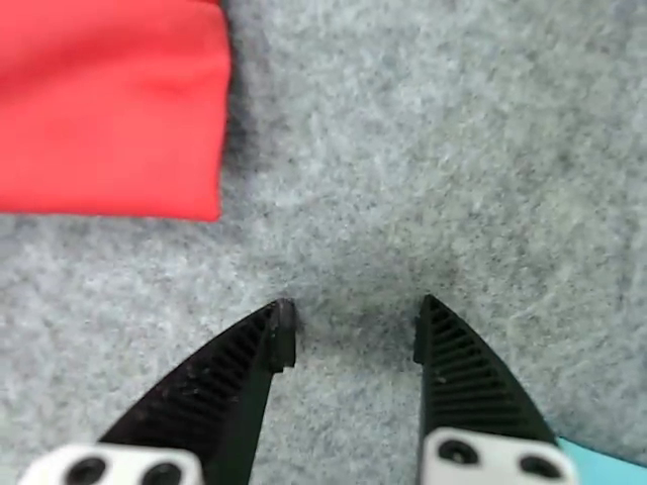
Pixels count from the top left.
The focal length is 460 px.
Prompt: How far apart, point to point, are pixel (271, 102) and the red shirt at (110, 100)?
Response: Best guess: 0.040 m.

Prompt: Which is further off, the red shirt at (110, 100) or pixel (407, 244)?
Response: It's pixel (407, 244).

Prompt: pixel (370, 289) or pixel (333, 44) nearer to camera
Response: It looks like pixel (333, 44) is nearer.

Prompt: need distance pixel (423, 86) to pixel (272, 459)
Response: About 0.131 m, straight-line.

